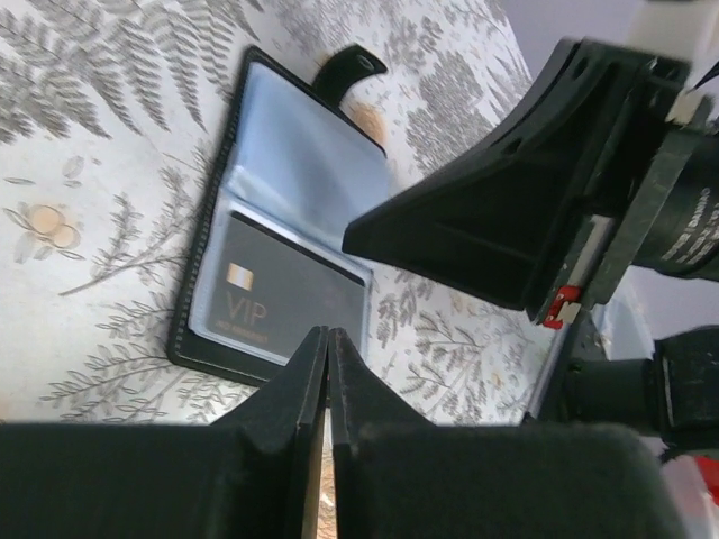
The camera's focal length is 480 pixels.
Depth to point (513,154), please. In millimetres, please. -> about 177 millimetres
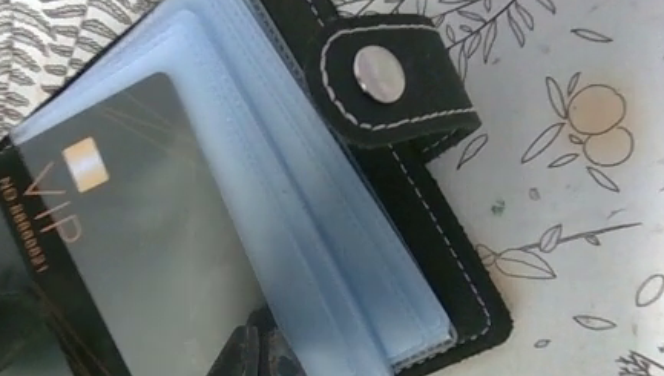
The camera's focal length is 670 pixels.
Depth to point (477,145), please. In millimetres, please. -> about 143 millimetres
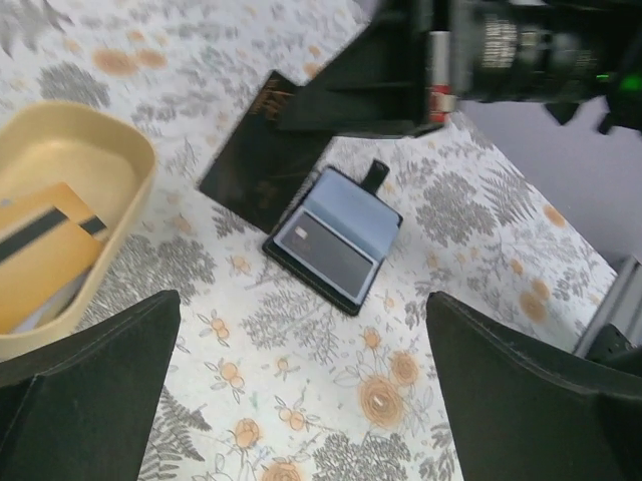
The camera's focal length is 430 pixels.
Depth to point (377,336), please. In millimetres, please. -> about 383 millimetres
